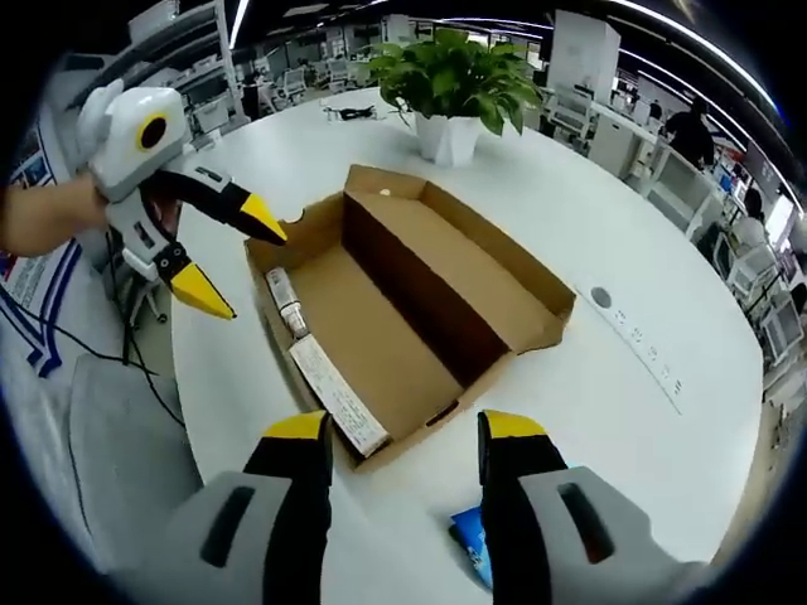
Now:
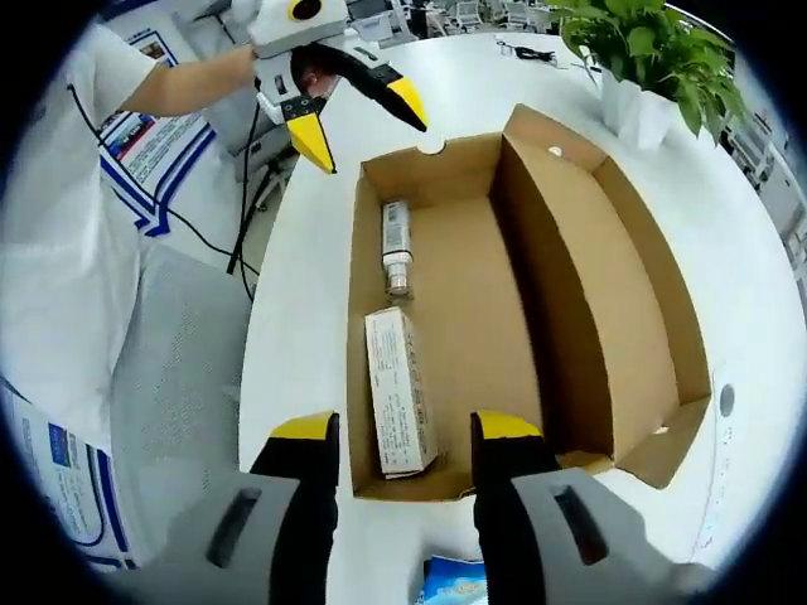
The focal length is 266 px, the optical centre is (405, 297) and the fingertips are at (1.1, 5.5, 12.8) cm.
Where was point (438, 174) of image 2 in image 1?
[302, 236]
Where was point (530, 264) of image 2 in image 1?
[391, 278]
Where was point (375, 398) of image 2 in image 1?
[323, 401]
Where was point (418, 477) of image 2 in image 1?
[388, 441]
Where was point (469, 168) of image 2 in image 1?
[324, 224]
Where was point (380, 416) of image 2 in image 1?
[334, 410]
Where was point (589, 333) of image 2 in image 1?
[464, 309]
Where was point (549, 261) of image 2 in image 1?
[407, 271]
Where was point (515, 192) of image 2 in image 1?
[363, 231]
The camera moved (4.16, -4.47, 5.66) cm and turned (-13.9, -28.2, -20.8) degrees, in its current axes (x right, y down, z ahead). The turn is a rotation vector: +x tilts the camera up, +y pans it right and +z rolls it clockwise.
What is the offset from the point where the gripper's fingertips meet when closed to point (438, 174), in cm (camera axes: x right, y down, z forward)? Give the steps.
In image 1: (302, 236)
Lens distortion: too large to triangulate
Depth by eye ~ 26.5 cm
Right of the camera ~ 3.6 cm
Down from the camera ~ -13.4 cm
From the fingertips = (right, down, depth) - fingertips = (3.6, -13.4, 26.5) - (1.1, 5.5, 12.8) = (2.5, -18.9, 13.7) cm
Is that point where the fingertips would close? no
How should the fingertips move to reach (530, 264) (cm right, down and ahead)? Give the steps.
In image 1: (391, 278)
Lens distortion: too large to triangulate
Depth by eye ~ 22.7 cm
Right of the camera ~ 11.7 cm
Down from the camera ~ -3.1 cm
From the fingertips = (right, down, depth) - fingertips = (11.7, -3.1, 22.7) - (1.1, 5.5, 12.8) = (10.6, -8.6, 9.9) cm
Is that point where the fingertips would close? no
